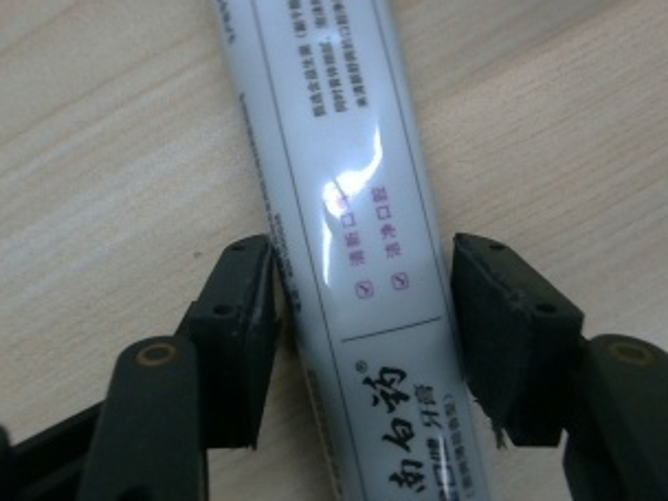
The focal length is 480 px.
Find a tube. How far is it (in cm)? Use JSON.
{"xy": [354, 192], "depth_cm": 8.3}
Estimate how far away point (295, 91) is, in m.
0.086
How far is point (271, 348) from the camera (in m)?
0.088
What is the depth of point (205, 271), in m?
0.111
